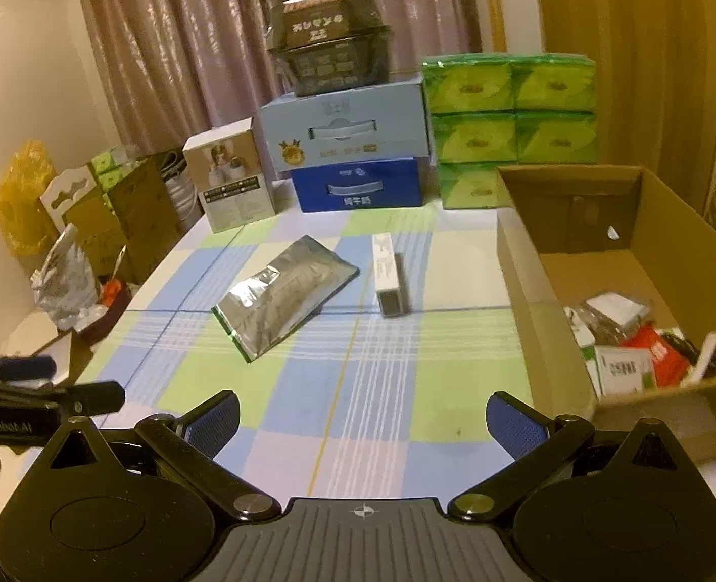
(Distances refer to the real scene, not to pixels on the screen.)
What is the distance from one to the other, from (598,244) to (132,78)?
2028mm

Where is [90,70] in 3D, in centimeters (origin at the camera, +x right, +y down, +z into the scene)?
(-142.0, -118.7, 137.7)

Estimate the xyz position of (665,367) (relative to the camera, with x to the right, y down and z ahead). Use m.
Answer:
(0.259, 0.061, 0.235)

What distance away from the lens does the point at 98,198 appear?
1.02 m

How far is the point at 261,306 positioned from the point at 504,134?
0.41 meters

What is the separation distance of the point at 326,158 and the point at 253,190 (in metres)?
0.15

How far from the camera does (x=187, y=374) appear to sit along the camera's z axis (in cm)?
41.0

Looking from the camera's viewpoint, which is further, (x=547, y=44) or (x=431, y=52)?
(x=431, y=52)

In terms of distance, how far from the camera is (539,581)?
0.04 meters

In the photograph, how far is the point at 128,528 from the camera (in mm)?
42

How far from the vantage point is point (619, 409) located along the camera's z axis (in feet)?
0.51

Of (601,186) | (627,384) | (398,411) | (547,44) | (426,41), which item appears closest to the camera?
(627,384)

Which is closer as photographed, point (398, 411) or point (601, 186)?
point (398, 411)

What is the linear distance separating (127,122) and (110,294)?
112.2 cm

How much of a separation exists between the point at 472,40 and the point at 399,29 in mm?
279

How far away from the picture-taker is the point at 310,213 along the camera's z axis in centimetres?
67.5

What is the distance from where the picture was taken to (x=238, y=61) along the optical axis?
4.452 feet

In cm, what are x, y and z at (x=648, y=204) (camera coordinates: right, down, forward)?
(35.9, -11.1, 35.8)

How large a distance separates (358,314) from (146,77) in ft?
5.83

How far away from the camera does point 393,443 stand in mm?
299

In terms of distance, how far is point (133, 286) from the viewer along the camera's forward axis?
1146mm

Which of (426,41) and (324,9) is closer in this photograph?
(324,9)

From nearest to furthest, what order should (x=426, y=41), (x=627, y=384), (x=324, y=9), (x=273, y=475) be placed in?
(x=627, y=384) < (x=273, y=475) < (x=324, y=9) < (x=426, y=41)
